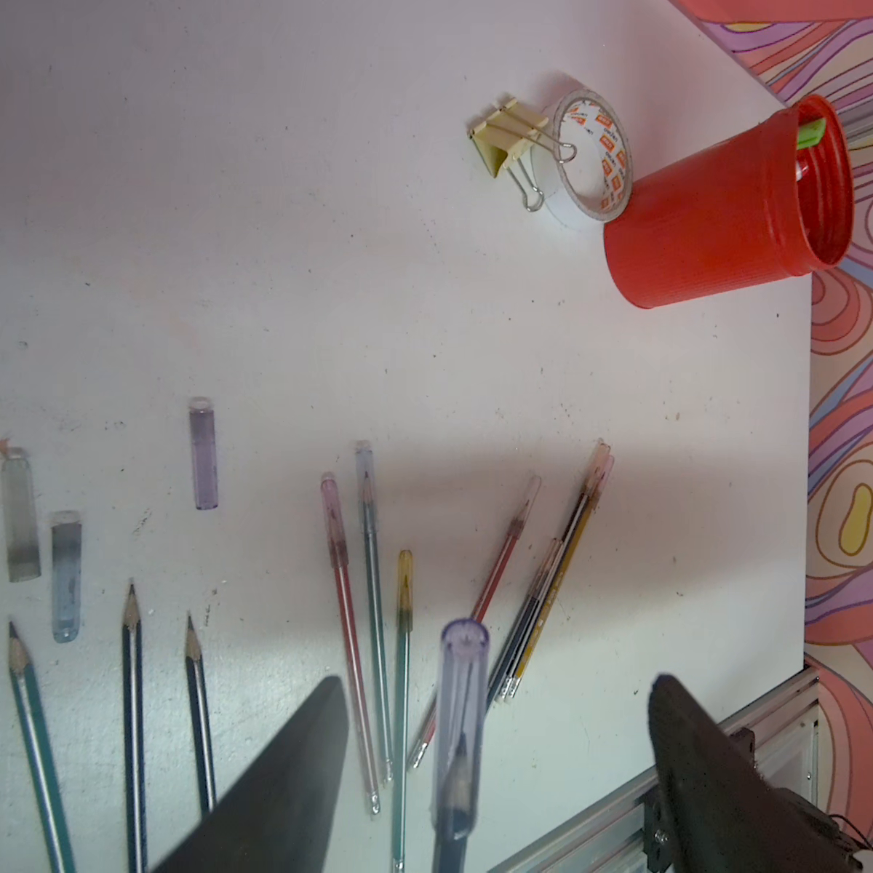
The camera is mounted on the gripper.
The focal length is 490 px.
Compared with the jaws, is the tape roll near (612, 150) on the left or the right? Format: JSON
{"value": "right"}
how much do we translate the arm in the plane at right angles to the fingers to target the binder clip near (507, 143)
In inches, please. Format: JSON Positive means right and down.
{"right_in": 0.3, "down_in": -3.9}
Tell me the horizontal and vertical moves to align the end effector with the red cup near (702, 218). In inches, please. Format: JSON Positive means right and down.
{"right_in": 5.9, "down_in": -2.2}
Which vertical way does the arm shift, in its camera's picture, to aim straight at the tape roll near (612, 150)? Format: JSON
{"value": "up"}
